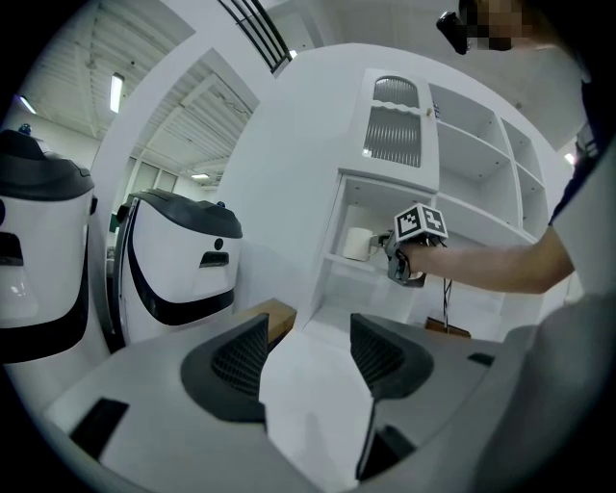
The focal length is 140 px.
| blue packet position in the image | not visible |
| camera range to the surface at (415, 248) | 270 mm |
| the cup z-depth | 404 mm |
